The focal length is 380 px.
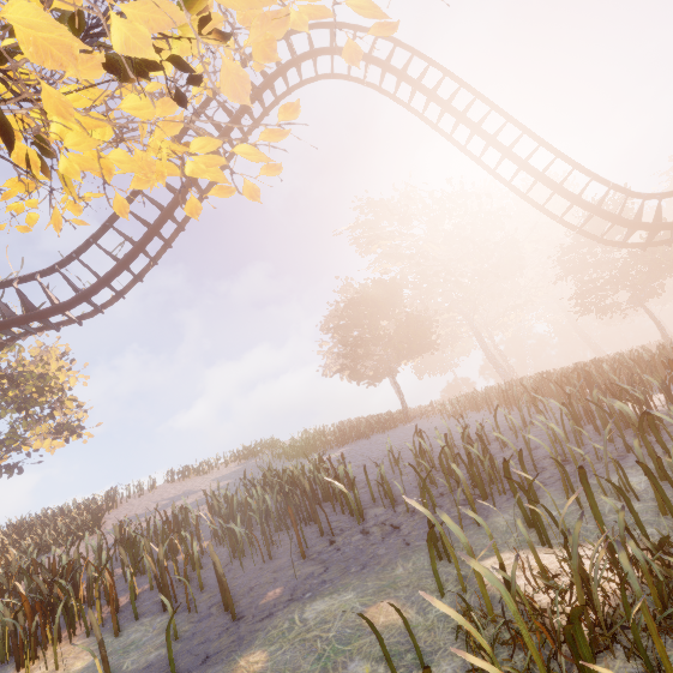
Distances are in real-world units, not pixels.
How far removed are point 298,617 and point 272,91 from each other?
2001 centimetres

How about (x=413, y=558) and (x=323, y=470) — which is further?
(x=323, y=470)

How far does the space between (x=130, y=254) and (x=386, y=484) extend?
12.2 metres

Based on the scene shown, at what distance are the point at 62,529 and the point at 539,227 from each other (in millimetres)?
53153

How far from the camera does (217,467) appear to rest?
33.6m

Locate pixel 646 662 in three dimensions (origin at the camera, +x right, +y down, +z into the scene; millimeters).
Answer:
(2054, 2150, 2561)

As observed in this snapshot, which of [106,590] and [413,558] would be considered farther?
[106,590]

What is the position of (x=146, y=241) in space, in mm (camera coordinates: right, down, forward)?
(-7088, -3609, 14574)

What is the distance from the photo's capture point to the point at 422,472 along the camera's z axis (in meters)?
9.71

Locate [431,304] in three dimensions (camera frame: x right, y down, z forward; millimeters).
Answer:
(12035, -4201, 47712)

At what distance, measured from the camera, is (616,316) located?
5050 centimetres

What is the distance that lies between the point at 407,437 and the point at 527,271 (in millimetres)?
39671

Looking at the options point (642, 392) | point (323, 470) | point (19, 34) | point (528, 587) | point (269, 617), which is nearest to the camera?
point (19, 34)

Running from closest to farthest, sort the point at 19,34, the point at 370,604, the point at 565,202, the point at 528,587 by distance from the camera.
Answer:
1. the point at 19,34
2. the point at 528,587
3. the point at 370,604
4. the point at 565,202

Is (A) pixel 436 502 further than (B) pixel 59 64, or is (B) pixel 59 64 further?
(A) pixel 436 502

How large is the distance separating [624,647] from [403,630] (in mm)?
2002

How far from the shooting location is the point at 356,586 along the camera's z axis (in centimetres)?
526

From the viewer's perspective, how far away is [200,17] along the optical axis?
335 cm

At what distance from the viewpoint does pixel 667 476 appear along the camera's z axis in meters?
4.25

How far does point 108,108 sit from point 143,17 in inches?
60.6

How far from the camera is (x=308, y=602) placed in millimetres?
5291

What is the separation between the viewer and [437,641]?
3.69m

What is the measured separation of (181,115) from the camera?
423cm
